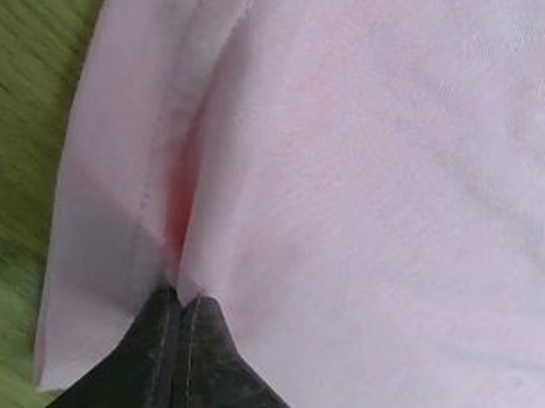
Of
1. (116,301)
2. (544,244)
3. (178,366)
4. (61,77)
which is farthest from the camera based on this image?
(544,244)

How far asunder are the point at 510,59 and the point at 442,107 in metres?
0.017

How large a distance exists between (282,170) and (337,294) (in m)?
0.039

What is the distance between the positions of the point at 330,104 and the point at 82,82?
0.050 meters

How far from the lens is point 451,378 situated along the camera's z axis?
0.199m

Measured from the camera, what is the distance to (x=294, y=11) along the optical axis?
132mm

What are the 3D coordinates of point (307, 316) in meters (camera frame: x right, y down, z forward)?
(0.008, 0.028, 0.172)

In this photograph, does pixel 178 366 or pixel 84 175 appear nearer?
pixel 178 366

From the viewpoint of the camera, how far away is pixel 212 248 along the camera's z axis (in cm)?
15.1

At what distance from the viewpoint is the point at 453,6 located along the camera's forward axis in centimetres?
14.2

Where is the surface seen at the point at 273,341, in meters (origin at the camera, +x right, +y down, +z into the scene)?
(0.000, 0.034, 0.173)

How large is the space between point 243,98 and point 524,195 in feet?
0.248

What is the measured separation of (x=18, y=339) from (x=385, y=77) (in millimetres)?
98

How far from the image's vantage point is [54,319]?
150 millimetres

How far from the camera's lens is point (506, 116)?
158 mm

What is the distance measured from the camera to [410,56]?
0.144 metres

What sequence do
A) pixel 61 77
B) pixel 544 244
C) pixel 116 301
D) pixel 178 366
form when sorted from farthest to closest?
pixel 544 244, pixel 116 301, pixel 61 77, pixel 178 366

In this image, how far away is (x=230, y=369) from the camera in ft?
0.326

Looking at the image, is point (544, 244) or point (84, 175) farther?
point (544, 244)

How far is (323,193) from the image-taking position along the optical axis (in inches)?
6.12

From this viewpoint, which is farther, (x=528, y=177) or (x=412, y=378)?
(x=412, y=378)

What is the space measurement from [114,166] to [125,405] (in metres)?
0.063

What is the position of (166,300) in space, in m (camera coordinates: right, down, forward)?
(-0.021, 0.019, 0.135)
